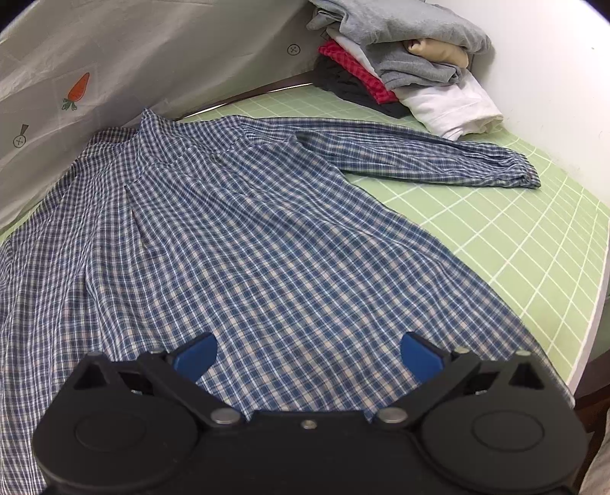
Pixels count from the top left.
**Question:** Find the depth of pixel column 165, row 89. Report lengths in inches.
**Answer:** 14.7 inches

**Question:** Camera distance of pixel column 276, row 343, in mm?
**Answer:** 194 millimetres

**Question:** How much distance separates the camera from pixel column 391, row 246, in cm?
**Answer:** 23.5 centimetres

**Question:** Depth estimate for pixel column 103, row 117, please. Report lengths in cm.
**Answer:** 33.3 centimetres

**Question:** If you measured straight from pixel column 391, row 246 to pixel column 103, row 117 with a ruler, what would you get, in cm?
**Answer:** 49.5 centimetres

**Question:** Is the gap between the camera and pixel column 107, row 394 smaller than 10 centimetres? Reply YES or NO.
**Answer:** YES

